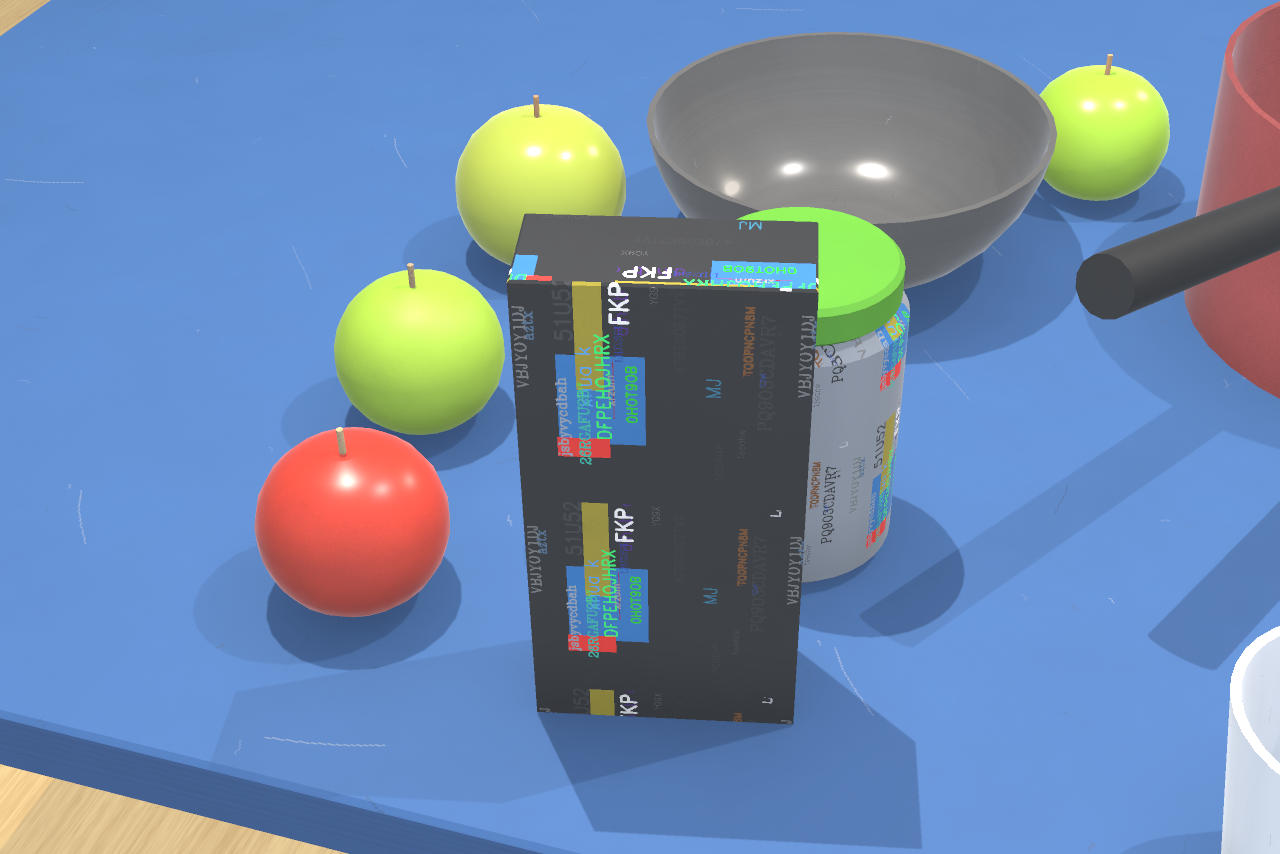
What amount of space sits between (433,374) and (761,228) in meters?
0.211

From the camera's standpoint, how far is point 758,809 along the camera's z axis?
560 mm

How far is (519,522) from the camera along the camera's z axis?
26.57 inches

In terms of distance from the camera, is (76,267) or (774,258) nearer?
(774,258)

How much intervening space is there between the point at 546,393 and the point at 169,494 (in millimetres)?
244

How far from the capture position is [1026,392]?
73.8cm

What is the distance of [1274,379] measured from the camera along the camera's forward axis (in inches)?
28.73

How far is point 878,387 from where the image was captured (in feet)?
1.950

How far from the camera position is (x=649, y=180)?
0.886 meters

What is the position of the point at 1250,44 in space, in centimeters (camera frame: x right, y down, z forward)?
(27.1, -17.0, 76.7)

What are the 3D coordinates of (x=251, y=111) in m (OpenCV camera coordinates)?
(-0.214, -0.174, 0.953)

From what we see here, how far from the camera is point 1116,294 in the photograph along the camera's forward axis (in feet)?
1.816

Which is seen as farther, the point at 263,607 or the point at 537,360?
the point at 263,607

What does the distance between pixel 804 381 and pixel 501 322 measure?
30.7 centimetres

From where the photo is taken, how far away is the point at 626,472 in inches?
20.73

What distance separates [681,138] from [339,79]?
0.251m
